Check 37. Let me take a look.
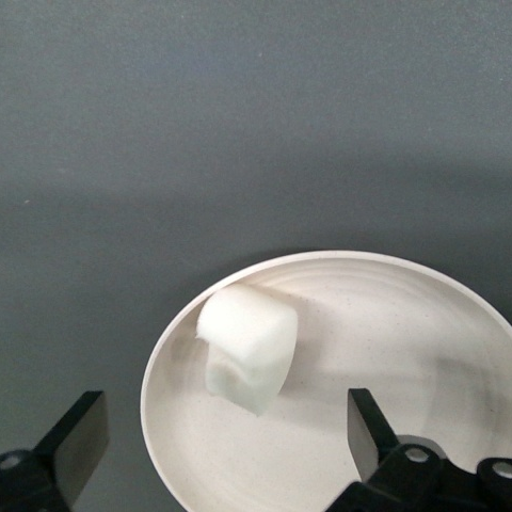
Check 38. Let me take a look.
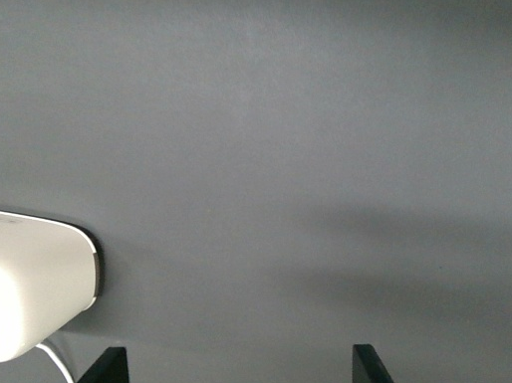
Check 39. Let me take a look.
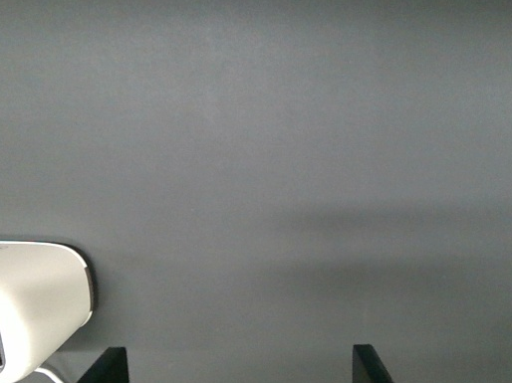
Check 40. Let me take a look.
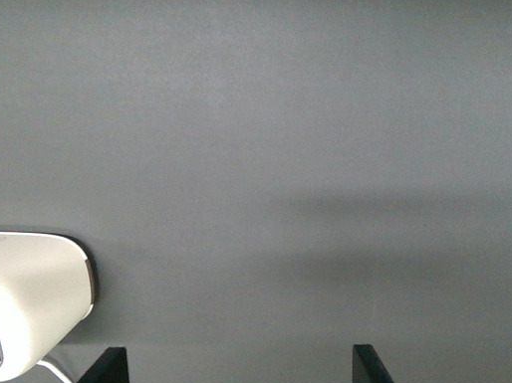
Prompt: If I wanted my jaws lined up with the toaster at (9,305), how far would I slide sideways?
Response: Something like 26.0 centimeters left.

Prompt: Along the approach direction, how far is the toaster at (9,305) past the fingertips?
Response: Around 23.5 centimeters to go.

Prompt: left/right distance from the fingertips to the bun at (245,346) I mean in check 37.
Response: 0.6 centimeters right, more or less.

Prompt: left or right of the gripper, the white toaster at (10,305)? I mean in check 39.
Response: Left for the white toaster at (10,305).

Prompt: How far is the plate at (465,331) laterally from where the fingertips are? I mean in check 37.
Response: Something like 11.2 centimeters right.

